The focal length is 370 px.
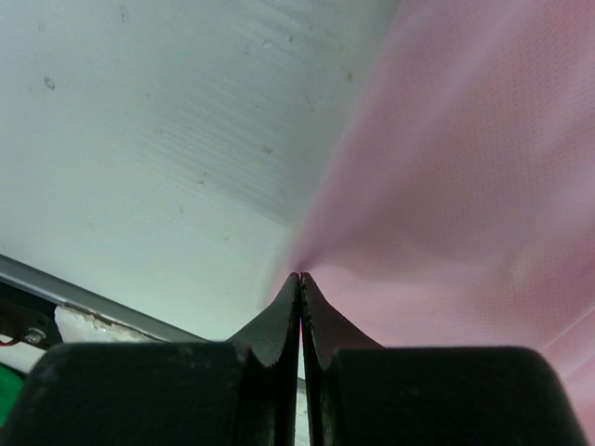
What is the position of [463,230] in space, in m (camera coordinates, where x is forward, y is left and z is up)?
(0.135, -0.059, -0.001)

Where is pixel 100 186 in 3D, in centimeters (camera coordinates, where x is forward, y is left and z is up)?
(16.5, 9.3, 1.9)

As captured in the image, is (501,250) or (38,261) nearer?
(501,250)

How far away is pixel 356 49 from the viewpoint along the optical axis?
0.103m

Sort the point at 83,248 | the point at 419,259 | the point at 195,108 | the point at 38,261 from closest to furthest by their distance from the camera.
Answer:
the point at 195,108, the point at 419,259, the point at 83,248, the point at 38,261

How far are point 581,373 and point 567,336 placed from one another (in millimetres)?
32

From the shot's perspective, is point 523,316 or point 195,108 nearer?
point 195,108

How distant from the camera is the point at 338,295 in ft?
0.577

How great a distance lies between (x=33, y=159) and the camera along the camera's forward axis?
162 mm

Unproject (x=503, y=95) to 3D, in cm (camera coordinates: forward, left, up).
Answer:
(10.3, -5.6, 3.8)

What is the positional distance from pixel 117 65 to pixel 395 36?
0.298ft

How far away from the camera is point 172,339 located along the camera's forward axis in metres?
0.250

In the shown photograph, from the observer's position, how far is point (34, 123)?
147mm

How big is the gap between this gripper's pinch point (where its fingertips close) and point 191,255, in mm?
67

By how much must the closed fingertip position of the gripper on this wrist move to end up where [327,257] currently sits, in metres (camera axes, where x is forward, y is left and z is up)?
(0.011, -0.011, 0.005)

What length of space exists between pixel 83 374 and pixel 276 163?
0.110 metres

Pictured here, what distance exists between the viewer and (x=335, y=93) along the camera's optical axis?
0.113 meters

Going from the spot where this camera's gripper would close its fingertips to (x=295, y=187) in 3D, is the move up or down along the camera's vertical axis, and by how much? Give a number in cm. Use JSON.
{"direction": "up", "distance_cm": 3.4}

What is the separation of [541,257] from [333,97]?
3.84 inches

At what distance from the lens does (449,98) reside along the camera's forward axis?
0.107m

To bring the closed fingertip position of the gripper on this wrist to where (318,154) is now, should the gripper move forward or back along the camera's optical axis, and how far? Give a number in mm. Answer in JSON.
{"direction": "back", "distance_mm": 20}

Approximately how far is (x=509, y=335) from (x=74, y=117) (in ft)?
0.689

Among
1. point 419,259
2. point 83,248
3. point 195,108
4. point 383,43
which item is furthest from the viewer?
point 83,248

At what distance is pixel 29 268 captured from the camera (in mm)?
233

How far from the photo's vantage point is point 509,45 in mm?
94

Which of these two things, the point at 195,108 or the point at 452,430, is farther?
the point at 195,108

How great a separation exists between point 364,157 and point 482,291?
7.9 cm
